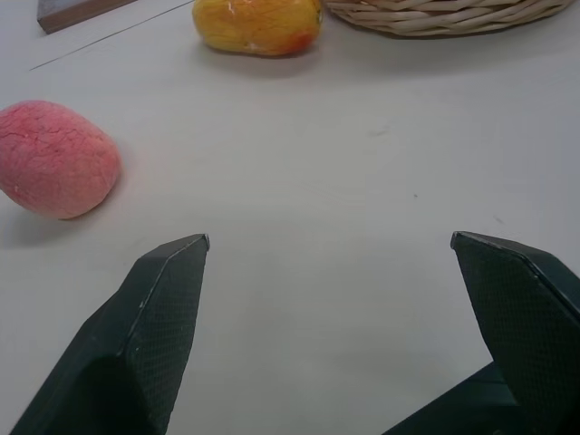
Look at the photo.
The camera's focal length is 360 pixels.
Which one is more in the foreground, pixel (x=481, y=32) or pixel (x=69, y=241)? Depth-wise, of pixel (x=481, y=32) and pixel (x=69, y=241), the nearer is pixel (x=69, y=241).
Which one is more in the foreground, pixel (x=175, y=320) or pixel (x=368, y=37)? Depth-wise, of pixel (x=175, y=320) and pixel (x=368, y=37), the nearer is pixel (x=175, y=320).
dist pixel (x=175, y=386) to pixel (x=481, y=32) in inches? The vector from pixel (x=175, y=386) to pixel (x=481, y=32) has a length of 10.4in.
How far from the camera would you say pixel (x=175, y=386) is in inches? In this image, the depth of pixel (x=175, y=386) is roughly 2.8in.
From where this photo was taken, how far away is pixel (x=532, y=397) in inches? Pixel (x=532, y=397) appears at a camera distance of 2.7in.
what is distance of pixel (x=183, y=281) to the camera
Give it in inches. From the lens, pixel (x=183, y=281) is about 3.1in away.
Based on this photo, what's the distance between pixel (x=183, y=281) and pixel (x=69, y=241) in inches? In the real scene, pixel (x=183, y=281) and pixel (x=69, y=241) are separated by 5.7in, point to point.
